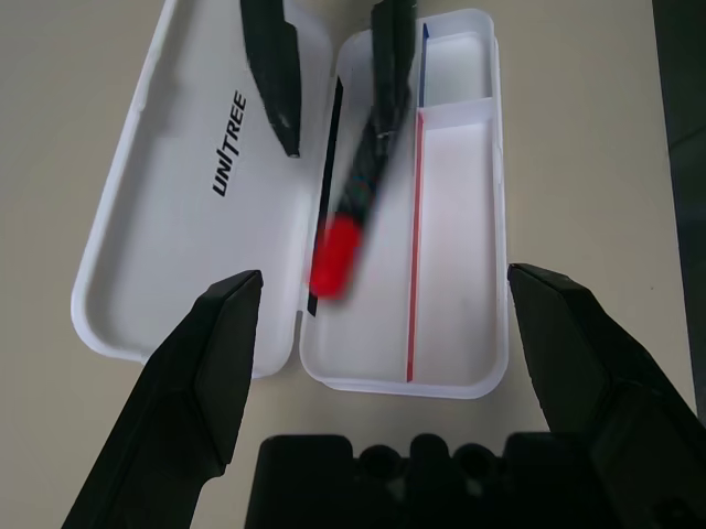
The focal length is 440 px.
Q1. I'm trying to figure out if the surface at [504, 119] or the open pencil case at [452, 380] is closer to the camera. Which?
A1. the open pencil case at [452, 380]

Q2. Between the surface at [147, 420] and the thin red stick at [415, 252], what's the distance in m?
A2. 0.149 m

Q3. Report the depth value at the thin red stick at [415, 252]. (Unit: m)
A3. 0.203 m

